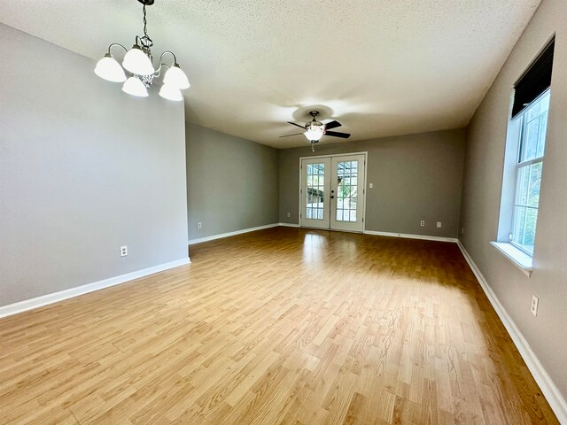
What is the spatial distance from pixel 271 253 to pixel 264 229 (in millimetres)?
2583

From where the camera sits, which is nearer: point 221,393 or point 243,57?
point 221,393

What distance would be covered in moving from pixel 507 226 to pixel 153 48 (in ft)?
12.5

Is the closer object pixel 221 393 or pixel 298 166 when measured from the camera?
pixel 221 393

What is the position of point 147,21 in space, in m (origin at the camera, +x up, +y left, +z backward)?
(1.54, 1.10, -1.88)

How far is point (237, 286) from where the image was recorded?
270 centimetres

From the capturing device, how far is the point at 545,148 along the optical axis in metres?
1.49

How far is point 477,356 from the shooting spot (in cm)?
156

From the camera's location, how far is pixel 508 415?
1.14 meters

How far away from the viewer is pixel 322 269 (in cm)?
329

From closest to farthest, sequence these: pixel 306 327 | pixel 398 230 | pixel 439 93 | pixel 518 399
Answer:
pixel 518 399
pixel 306 327
pixel 439 93
pixel 398 230

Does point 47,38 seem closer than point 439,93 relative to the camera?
Yes

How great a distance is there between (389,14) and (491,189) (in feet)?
6.96

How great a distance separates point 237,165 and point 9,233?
4230 millimetres

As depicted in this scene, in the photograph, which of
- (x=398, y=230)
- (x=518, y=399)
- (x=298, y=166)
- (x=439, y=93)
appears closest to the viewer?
(x=518, y=399)

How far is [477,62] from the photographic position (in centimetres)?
236

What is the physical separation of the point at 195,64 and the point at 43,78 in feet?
4.46

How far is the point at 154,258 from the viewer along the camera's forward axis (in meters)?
3.13

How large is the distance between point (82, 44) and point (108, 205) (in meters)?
1.57

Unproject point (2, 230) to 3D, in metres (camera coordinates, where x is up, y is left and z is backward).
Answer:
(-0.15, 2.38, -1.97)

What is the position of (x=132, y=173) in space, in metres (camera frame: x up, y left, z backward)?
(0.48, 1.82, -2.81)

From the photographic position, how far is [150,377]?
53.8 inches

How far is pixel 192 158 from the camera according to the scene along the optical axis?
4.75m
